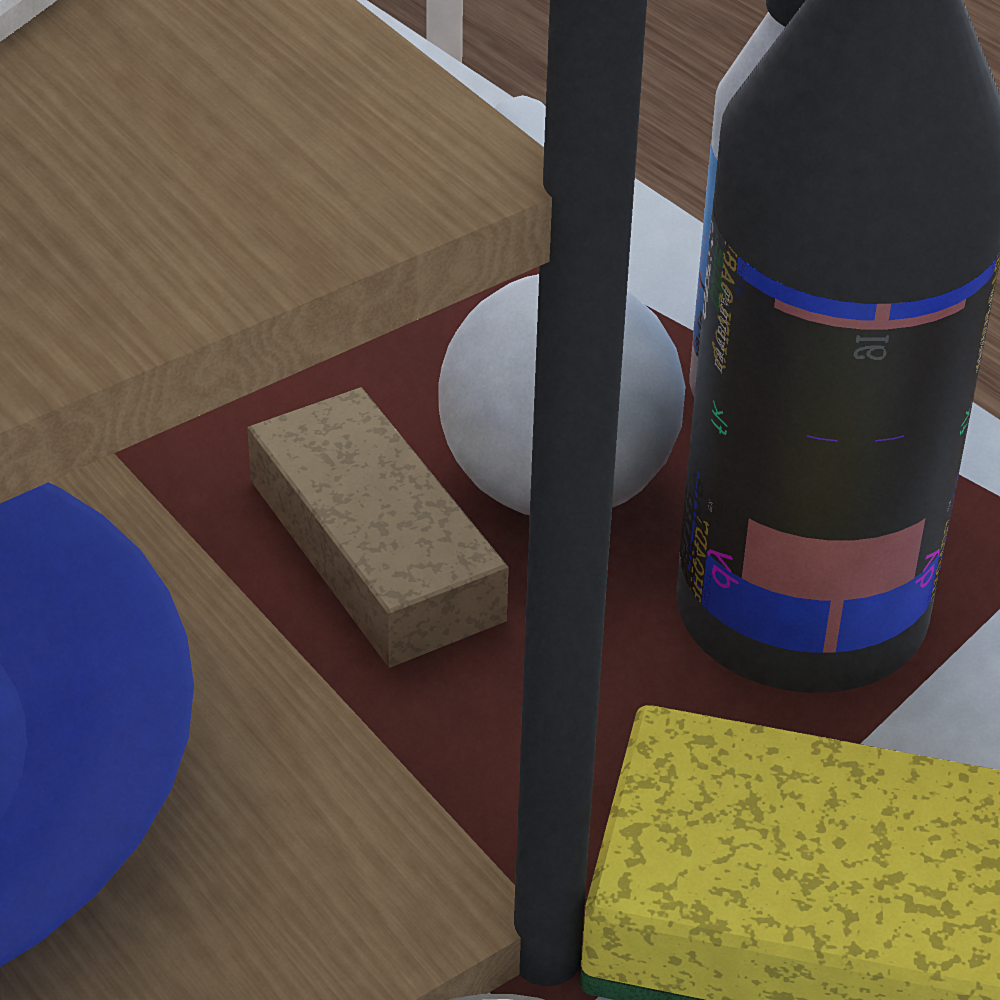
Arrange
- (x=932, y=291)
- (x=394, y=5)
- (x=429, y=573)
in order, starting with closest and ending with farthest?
(x=932, y=291) < (x=429, y=573) < (x=394, y=5)

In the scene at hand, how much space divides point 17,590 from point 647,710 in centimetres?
16.3

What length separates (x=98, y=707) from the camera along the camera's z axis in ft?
1.997

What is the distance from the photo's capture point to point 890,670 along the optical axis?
656 millimetres

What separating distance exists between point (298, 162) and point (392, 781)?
210 millimetres

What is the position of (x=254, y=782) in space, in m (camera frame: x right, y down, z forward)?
(-0.059, 0.068, 0.608)

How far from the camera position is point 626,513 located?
0.700 meters

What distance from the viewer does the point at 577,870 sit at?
0.557 metres

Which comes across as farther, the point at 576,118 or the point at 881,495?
the point at 881,495

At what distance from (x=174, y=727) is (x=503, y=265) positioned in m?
0.197

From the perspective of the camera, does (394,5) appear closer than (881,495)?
No

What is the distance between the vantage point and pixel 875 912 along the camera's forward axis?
22.11 inches

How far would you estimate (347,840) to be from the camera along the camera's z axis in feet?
1.953

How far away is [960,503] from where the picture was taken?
2.315 ft

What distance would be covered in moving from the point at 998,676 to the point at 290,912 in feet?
0.656

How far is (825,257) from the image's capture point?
55.9 cm

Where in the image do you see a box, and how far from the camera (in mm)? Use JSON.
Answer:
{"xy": [378, 526], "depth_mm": 663}

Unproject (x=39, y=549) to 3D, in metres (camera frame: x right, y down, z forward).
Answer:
(-0.117, 0.013, 0.643)
